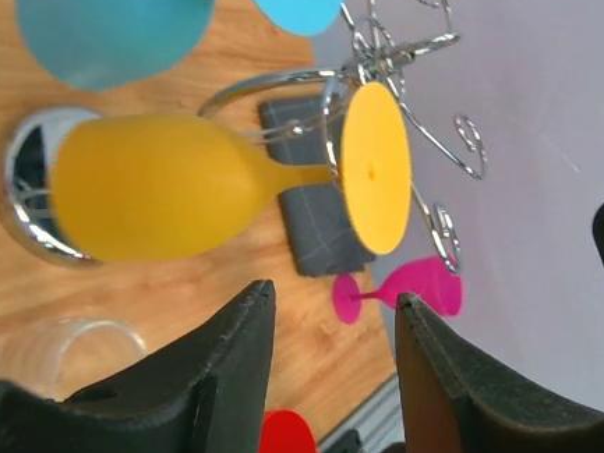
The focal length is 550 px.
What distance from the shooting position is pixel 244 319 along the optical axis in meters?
0.114

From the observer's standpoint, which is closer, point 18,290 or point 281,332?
point 18,290

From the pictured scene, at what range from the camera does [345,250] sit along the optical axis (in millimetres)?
788

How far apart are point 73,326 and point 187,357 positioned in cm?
23.2

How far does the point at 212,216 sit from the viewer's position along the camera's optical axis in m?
0.264

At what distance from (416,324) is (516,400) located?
40 mm

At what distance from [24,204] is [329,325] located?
0.437 meters

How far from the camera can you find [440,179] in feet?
2.750

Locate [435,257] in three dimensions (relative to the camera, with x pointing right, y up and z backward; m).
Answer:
(0.179, -0.041, -0.719)

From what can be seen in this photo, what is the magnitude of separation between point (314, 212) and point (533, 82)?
0.350 m

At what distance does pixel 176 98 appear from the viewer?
62.1cm

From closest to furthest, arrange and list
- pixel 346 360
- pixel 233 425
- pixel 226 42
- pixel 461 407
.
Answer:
pixel 461 407
pixel 233 425
pixel 226 42
pixel 346 360

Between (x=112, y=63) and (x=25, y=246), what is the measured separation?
9.02 inches

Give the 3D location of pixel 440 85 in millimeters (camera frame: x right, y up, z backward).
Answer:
(208, 212, -810)

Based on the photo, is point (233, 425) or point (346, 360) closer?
point (233, 425)

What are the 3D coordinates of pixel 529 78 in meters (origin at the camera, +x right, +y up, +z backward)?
(0.314, 0.204, -0.733)

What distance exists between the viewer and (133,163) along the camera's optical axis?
0.263 m

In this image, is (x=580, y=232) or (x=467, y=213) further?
(x=467, y=213)

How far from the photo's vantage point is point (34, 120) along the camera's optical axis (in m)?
0.468

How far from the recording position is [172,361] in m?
0.091

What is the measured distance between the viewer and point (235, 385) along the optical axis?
95 millimetres

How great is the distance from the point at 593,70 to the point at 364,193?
606mm

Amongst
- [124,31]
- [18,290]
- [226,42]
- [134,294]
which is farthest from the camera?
[226,42]
